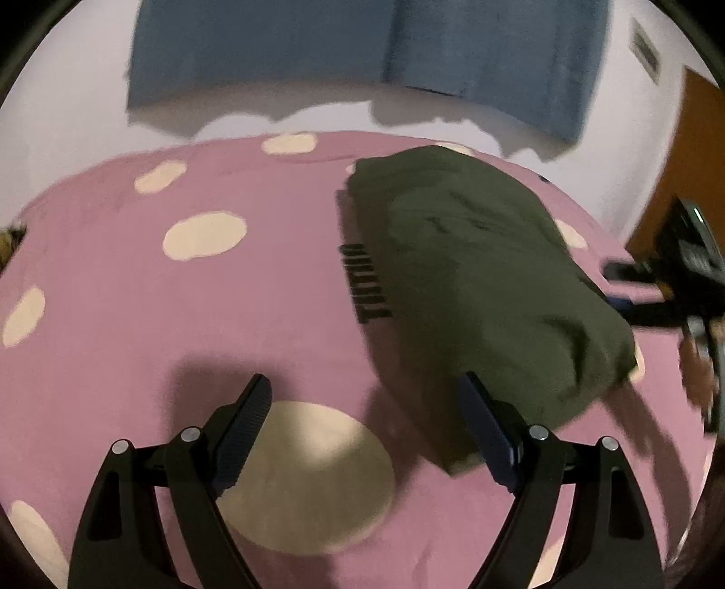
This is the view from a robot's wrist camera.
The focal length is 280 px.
Query: Where in the image do you see the pink bedspread, and how far from the camera (in cm)? If it isn't there, say "skip".
Result: (135, 295), 20 cm
Query: How far back from the dark olive green garment at pixel (480, 281) is pixel (305, 340) along the optical axis? Give it in cm. Round it. Reply in plain English. If it isn't there, say "skip".
Result: Along the viewing axis, pixel (305, 340) lies beyond the dark olive green garment at pixel (480, 281) by 5 cm.
Query: depth of pixel (155, 433)
Give it in cm. Round it. Reply in plain English.
Result: The z-distance from the camera to pixel (155, 433) is 13 cm.
Query: Tell me how far it is between pixel (164, 383) and pixel (210, 345). Give it in cm. Round it. Reply in plain English.
Result: Measured in 3D, the distance from pixel (164, 383) to pixel (210, 345) is 5 cm.
